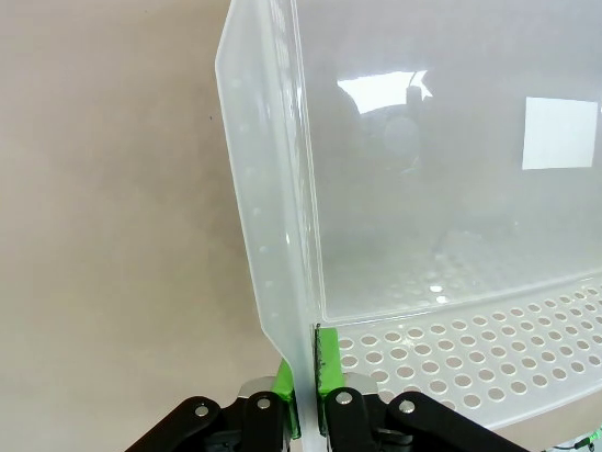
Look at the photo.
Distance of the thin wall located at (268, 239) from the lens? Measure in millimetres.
97 mm
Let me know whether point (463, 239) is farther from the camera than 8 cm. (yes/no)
yes
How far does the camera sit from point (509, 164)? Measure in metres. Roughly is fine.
0.17 m
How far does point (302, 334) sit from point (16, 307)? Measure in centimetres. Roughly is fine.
19 cm
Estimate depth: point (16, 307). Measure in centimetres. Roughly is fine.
19 cm
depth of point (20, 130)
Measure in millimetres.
151 mm
